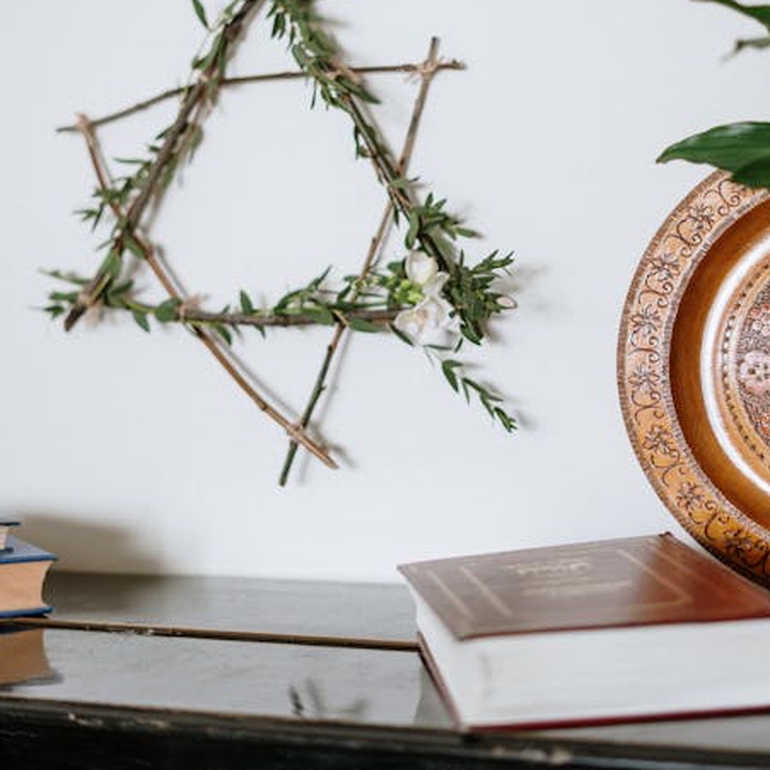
- the small white flower seen at (429, 306) grasp width: 33 mm
- the wooden twig seen at (371, 253) longest dimension: 335 mm
- Euclidean distance the star-shaped twig wreath seen at (344, 304) to the wooden twig seen at (371, 253): 42 mm
- longest side of the small white flower seen at (429, 306): 63 mm
- required jaw opening for the wooden twig seen at (371, 253): 8 mm
- depth at the star-shaped twig wreath: 1211 mm
